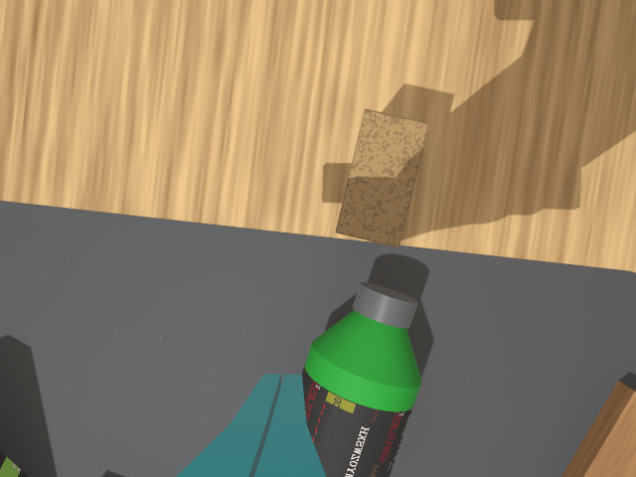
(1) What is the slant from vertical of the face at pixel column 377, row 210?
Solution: approximately 90°
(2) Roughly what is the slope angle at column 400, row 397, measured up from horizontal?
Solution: approximately 39°
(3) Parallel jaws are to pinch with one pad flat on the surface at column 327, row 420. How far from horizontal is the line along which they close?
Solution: approximately 67°
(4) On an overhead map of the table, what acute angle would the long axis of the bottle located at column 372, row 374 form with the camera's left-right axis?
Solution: approximately 72°
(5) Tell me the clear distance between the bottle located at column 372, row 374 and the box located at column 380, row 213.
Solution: approximately 2.4 cm
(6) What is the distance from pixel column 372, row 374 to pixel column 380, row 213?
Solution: approximately 7.5 cm
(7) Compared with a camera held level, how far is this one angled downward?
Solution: approximately 85°
